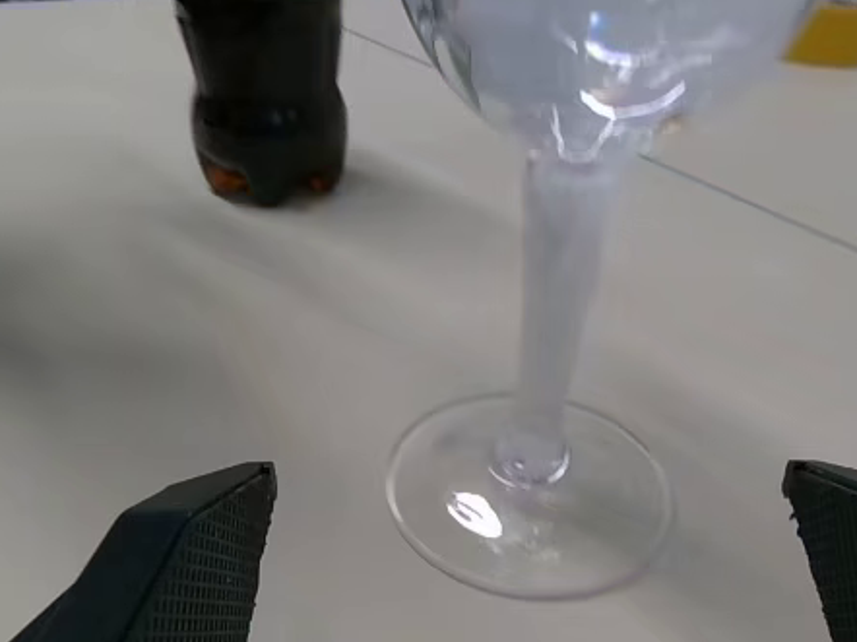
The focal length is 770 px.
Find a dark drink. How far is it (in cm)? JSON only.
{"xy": [280, 45], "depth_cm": 30.4}
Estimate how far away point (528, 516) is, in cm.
20.1
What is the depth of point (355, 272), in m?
0.307
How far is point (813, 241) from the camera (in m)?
0.357
